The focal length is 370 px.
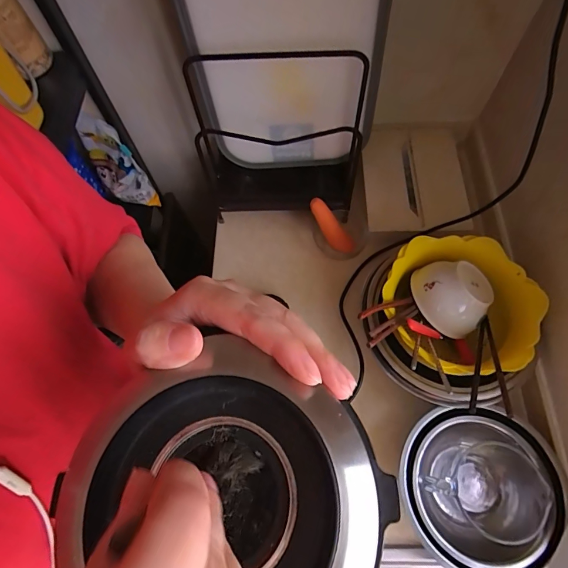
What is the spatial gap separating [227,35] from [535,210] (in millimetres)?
595

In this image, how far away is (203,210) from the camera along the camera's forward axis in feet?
3.362

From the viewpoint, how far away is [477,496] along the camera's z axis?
0.560 meters

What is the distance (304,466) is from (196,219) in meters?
0.970

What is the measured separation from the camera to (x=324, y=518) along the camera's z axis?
16.1 cm

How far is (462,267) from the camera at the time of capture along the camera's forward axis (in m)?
0.568

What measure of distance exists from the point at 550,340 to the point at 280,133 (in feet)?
1.800

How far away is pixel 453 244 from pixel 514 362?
19.7cm

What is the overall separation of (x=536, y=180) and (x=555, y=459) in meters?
0.449

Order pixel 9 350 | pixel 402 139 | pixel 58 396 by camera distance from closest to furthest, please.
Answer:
pixel 9 350, pixel 58 396, pixel 402 139

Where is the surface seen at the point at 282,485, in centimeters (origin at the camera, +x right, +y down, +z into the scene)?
(-0.1, 9.4, 17.3)

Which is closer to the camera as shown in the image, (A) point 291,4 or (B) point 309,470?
(B) point 309,470

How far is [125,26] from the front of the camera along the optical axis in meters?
0.644

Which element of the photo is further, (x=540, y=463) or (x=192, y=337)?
(x=540, y=463)

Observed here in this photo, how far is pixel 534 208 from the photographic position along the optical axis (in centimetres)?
66.9

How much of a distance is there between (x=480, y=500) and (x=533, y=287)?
0.330 m

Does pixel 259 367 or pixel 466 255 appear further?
pixel 466 255

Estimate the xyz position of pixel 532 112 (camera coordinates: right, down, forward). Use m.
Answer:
(0.468, -0.322, 0.697)

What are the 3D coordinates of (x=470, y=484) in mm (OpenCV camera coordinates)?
(285, 308, 566)

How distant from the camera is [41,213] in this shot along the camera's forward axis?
0.844 ft

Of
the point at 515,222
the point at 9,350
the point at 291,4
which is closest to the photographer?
the point at 9,350

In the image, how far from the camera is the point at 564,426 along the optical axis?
21.17 inches

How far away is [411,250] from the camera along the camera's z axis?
58.2 centimetres
